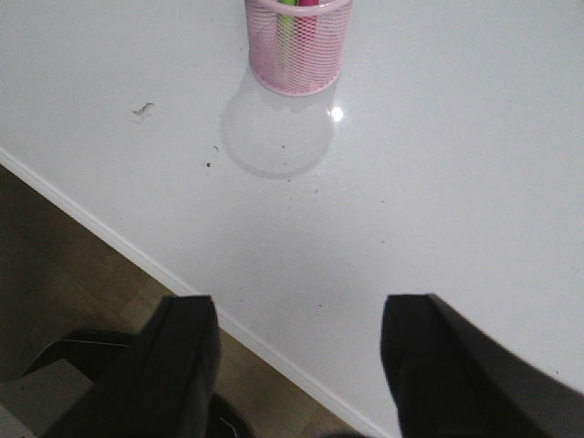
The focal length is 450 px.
[request] distance camera pixel (469,189)
[cm] Round it. Say it as you would aloud.
[reply] thirty-six centimetres
[request] How far does pixel (246,255) lie from the point of view of this shot, in cm? Round it. Say it as you would aloud.
[reply] thirty-three centimetres
[request] How much distance lies between pixel (516,382) and pixel (444,230), point to point, in cm? Round it. Say it as you would aloud.
[reply] twenty-eight centimetres
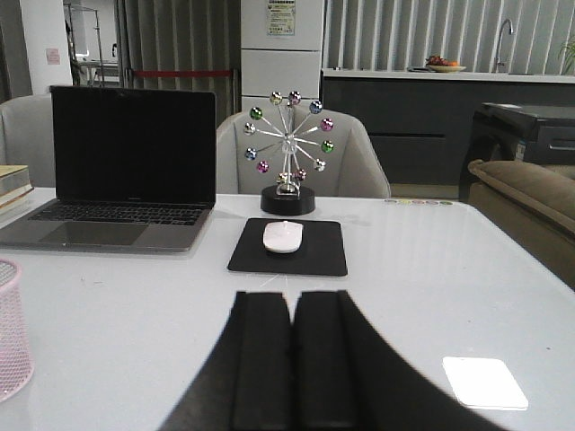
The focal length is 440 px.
[request] distance camera pixel (526,259)
[cm] Round it. Say it as you would aloud.
[reply] sixty-six centimetres
[request] How far does pixel (101,92) lie from the point of view of this shot, in cm? Round it. Say it as you would aloud.
[reply] eighty-one centimetres
[request] How much distance lies between pixel (499,347) and pixel (526,259), point to point, in cm? Round it. Say it as you would aloud.
[reply] twenty-six centimetres
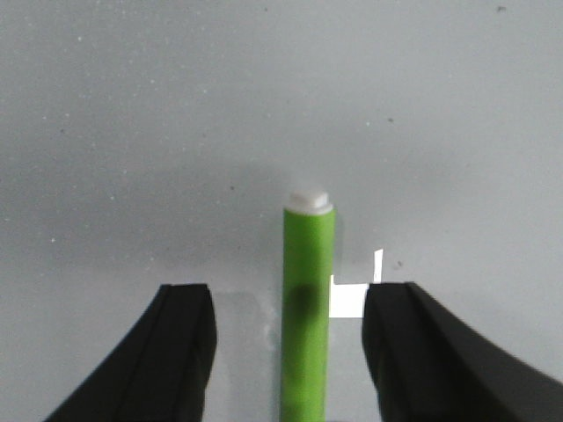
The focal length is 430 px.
[request] distance camera pixel (135,369)
[cm] Round it. Say it as you would aloud.
[reply] eight centimetres
[request] How far does pixel (354,168) lie from the point of view of this shot, in cm? Round it. Say it as you would aloud.
[reply] fourteen centimetres
[request] How much distance lies between pixel (316,85) and pixel (135,369), point to point, in cm? Round it. Say it as you would aloud.
[reply] nine centimetres
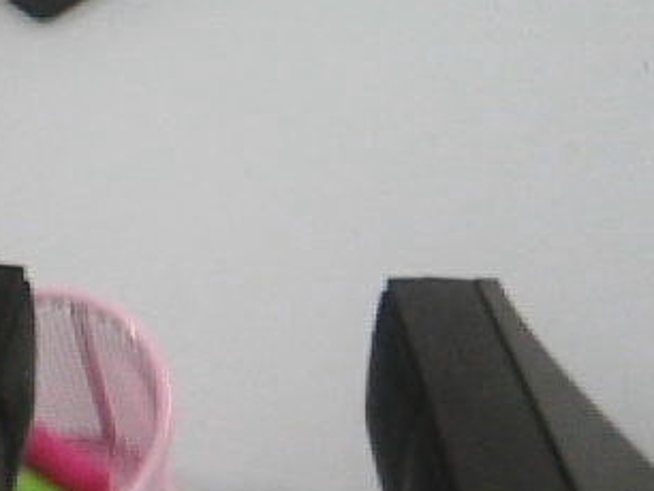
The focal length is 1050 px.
[request] distance camera pixel (646,445)
[cm] Round it. Say it as you would aloud.
[reply] forty-one centimetres
[request] How far does pixel (255,400) lie from the point of view of this shot, in cm? Round it. Say it as you would aloud.
[reply] forty-two centimetres
[request] How much distance lies between pixel (646,445) and pixel (400,342), point to point, in cm? Round it. Say it as you would aloud.
[reply] thirty-three centimetres
